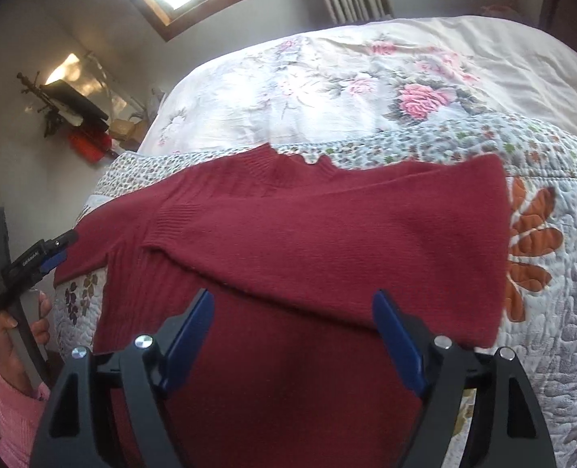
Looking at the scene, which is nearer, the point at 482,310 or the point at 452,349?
the point at 452,349

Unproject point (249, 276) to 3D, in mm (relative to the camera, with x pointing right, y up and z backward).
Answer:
(-32, -34, -196)

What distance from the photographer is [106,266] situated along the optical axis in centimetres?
34.7

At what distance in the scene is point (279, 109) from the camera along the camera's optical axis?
63.9 centimetres

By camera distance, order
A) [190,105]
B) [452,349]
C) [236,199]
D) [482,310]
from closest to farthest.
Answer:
[452,349] < [482,310] < [236,199] < [190,105]

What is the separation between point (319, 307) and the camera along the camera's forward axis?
16.3cm

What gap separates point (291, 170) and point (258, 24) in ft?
5.548

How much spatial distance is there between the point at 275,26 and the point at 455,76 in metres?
1.464

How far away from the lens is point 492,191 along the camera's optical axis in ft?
0.486

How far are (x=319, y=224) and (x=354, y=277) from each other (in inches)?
2.60

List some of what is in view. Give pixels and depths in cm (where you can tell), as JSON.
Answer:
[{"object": "ribbed cuff", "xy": [175, 216], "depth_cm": 29.6}, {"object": "leaf-patterned quilt", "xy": [566, 288]}, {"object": "sweater", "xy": [333, 247], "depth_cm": 18.9}]

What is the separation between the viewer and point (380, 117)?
49.1 cm

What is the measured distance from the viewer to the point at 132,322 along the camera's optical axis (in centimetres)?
24.8

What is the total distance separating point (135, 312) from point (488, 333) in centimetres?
34.5

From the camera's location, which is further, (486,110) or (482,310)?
(486,110)

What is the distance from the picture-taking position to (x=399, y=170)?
245mm

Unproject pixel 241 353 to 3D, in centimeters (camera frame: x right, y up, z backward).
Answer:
(-3.7, -9.4, -17.6)

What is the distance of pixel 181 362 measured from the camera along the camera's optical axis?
0.246 ft
